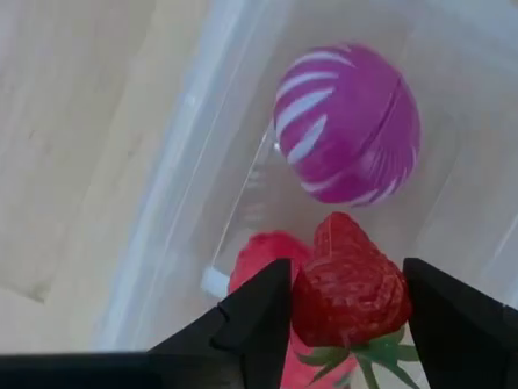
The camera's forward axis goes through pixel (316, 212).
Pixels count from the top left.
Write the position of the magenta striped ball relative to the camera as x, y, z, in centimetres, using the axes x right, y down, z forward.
(0.9, -2.7, 11.3)

